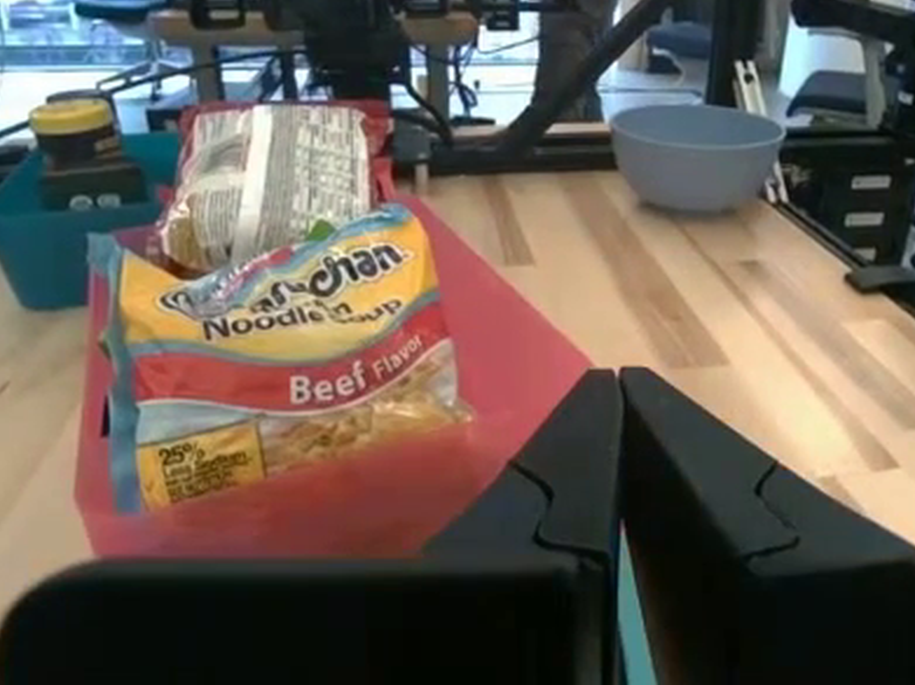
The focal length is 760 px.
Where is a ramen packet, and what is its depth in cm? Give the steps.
Pixel: (279, 356)
Edge pixels: (115, 374), (448, 339)
Size in pixels = sqrt((448 - 115)^2 + (374 - 339)^2) = 335 px
True size ≈ 11.1 cm
Distance from the camera = focal length * true size / size in pixels = 760 * 11.1 / 335 = 25.2 cm
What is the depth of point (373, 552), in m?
0.272
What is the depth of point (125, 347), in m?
0.246
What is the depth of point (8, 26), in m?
3.925
